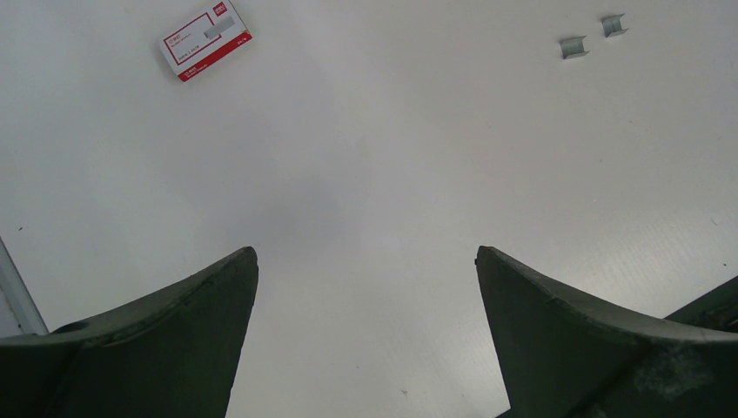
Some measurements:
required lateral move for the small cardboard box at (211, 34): left
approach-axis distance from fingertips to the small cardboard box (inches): 8.7
